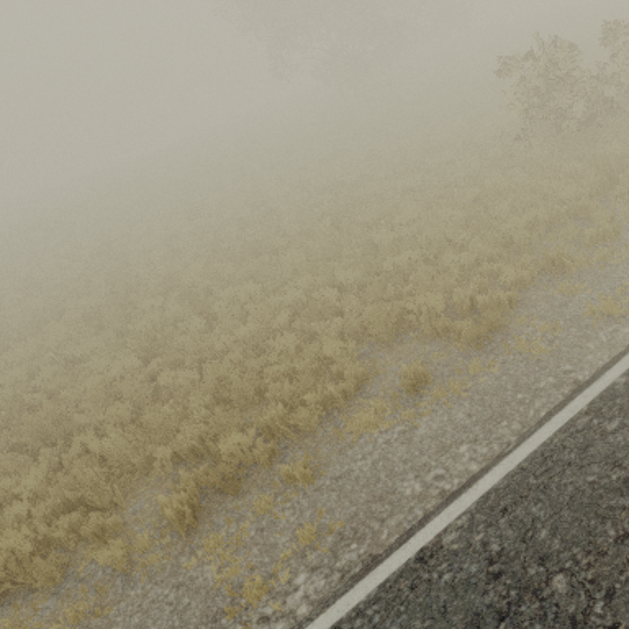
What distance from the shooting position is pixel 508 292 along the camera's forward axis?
7901 mm

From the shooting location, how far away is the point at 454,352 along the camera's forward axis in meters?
7.54

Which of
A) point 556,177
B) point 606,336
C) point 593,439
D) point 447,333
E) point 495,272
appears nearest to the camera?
point 593,439

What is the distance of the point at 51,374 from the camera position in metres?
11.5

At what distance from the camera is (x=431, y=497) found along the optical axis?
548 cm

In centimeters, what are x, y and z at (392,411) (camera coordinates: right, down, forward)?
(107, 129, 691)

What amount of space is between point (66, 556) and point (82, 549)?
0.21 meters

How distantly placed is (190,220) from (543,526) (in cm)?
1841

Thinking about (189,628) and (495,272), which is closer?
(189,628)

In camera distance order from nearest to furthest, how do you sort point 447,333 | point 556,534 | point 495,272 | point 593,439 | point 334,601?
point 556,534 < point 334,601 < point 593,439 < point 447,333 < point 495,272

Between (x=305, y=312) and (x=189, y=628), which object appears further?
(x=305, y=312)

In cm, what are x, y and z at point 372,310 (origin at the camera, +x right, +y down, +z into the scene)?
(97, -8, 833)

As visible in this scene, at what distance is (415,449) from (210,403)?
3782 millimetres

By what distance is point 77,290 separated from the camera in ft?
53.5

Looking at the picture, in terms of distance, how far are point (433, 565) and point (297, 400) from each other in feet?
11.0

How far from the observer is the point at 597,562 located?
4056 millimetres

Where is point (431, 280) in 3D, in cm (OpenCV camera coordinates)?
(219, -63, 942)

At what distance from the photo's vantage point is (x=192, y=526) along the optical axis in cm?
650

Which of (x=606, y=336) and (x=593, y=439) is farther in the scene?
(x=606, y=336)

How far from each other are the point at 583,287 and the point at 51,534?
8110mm

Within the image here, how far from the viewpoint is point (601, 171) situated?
11.4 meters
